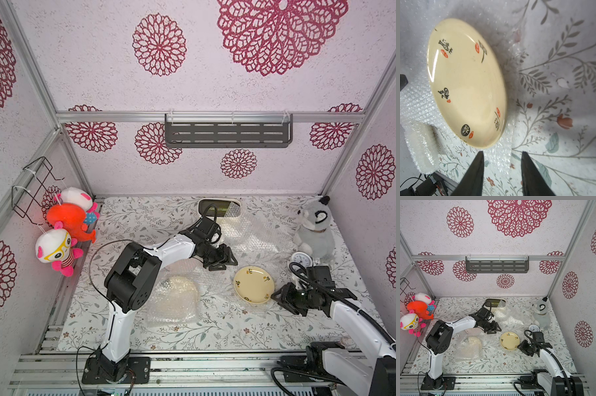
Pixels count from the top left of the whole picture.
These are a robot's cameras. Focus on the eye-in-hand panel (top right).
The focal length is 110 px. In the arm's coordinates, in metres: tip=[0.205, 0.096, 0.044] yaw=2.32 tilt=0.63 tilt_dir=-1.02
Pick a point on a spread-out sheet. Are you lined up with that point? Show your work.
Spread-out sheet: pixel (415, 105)
Where the gripper would land if lowered straight down: (523, 133)
Error right in the picture ≈ -0.266 m
Error up in the picture ≈ -0.029 m (measured in the arm's xy plane; from this camera angle, the point appears above the landing spot)
Picture right, in the arm's axes = (cos(yaw), sin(yaw)) = (cos(2.32), sin(2.32)) = (-0.681, 0.732)
Picture up, in the arm's axes = (-sin(yaw), cos(yaw)) = (-0.732, -0.681)
Move = error right × picture right + error up × picture up = -0.266 × (-0.681, 0.732) + (-0.029) × (-0.732, -0.681) = (0.202, -0.175) m
New position = tip + move = (0.205, 0.096) + (0.202, -0.175) = (0.407, -0.079) m
Distance to move = √(0.202² + (-0.175)²) = 0.267 m
Lined up (within 0.02 m)? 0.267 ≥ 0.02, so no
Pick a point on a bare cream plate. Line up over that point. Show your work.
Bare cream plate: pixel (465, 81)
Where the gripper would land if lowered straight down: (523, 133)
Error right in the picture ≈ -0.079 m
Error up in the picture ≈ 0.047 m
Picture right, in the arm's axes = (cos(yaw), sin(yaw)) = (cos(2.32), sin(2.32)) = (-0.681, 0.732)
Picture up, in the arm's axes = (-sin(yaw), cos(yaw)) = (-0.732, -0.681)
Move = error right × picture right + error up × picture up = -0.079 × (-0.681, 0.732) + 0.047 × (-0.732, -0.681) = (0.019, -0.090) m
New position = tip + move = (0.205, 0.096) + (0.019, -0.090) = (0.224, 0.006) m
Distance to move = √(0.019² + (-0.090)²) = 0.092 m
Already lined up (within 0.02 m)? 0.092 ≥ 0.02, so no
